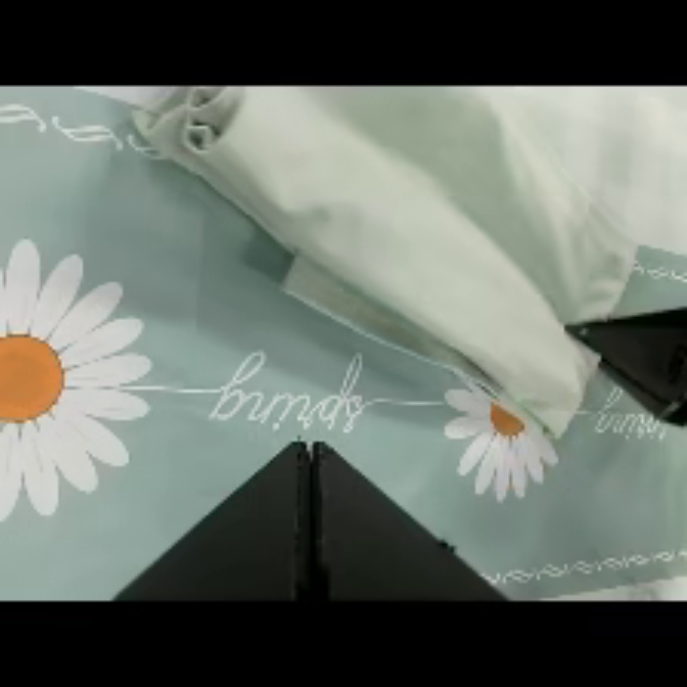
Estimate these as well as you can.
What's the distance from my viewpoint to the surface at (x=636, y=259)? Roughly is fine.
The image puts the surface at (x=636, y=259) at a depth of 58 cm.
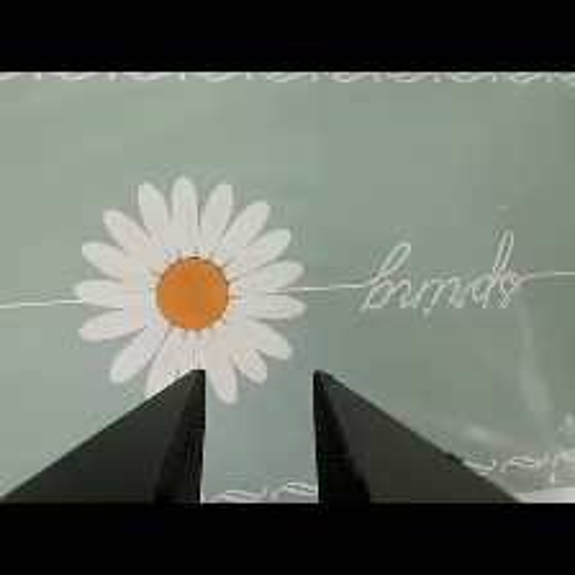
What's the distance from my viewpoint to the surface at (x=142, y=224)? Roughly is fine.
The image puts the surface at (x=142, y=224) at a depth of 32 cm.
